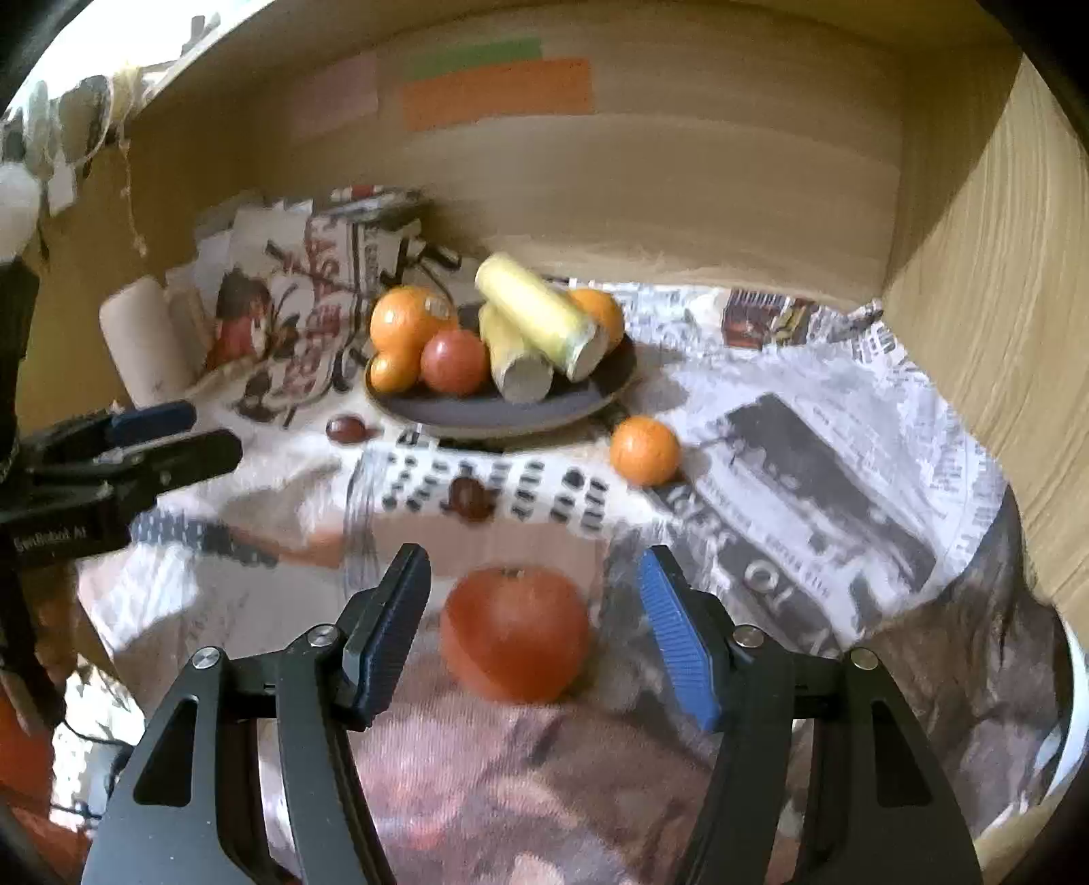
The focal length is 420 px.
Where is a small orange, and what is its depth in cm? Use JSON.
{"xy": [644, 453], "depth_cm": 19.9}
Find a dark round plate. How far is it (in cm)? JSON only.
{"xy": [482, 416], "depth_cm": 26.0}
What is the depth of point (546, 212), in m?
0.383
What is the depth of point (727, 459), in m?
0.228
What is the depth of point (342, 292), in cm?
36.4
